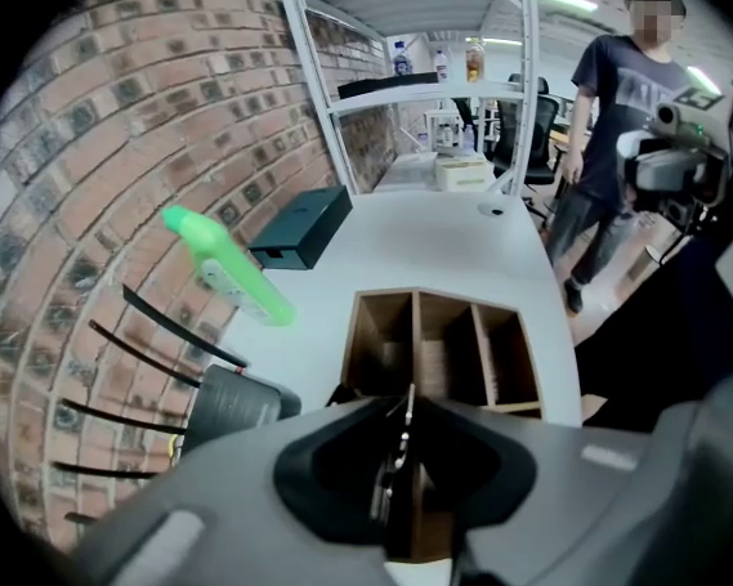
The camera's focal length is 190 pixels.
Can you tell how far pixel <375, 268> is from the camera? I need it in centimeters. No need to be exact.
Relative to the camera, pixel <375, 268> sits at a depth of 35 cm.

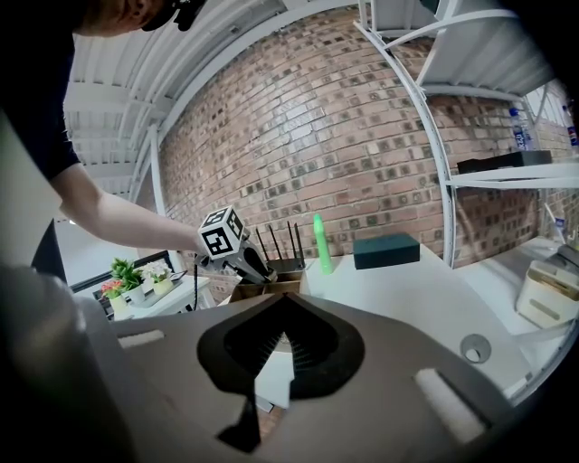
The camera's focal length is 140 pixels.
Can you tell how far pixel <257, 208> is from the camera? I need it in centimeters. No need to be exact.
Relative to the camera, pixel <257, 208> sits at a depth of 78 cm.

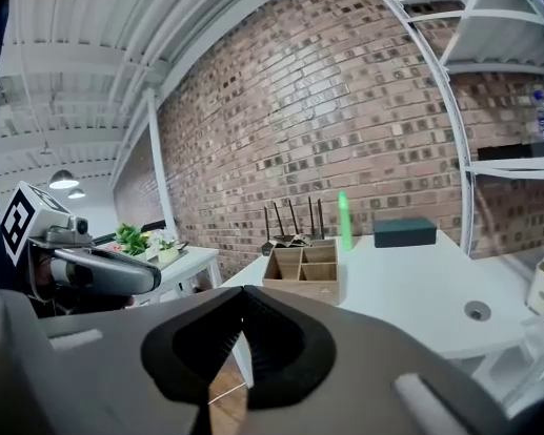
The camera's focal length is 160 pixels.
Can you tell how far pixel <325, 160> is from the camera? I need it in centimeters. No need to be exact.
Relative to the camera, pixel <325, 160> sits at a depth of 74 cm.

